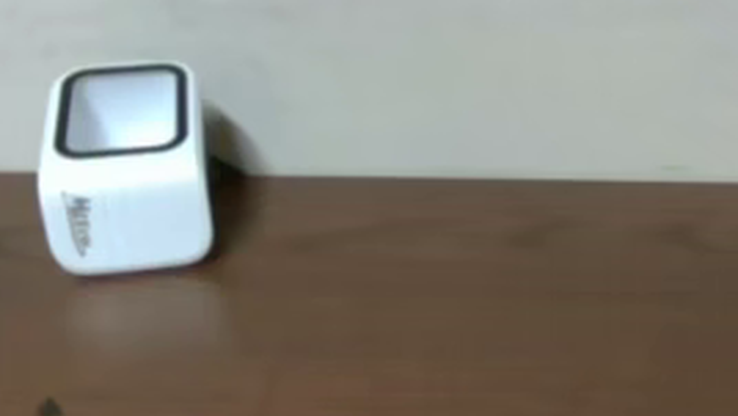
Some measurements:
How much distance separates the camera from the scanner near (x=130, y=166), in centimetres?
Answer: 49.2
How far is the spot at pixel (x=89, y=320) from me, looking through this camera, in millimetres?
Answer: 474
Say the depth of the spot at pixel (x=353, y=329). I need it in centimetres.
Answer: 44.7
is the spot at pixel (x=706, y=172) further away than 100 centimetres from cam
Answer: no
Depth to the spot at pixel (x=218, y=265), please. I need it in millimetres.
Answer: 518
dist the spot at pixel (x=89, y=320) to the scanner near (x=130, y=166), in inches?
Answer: 3.3
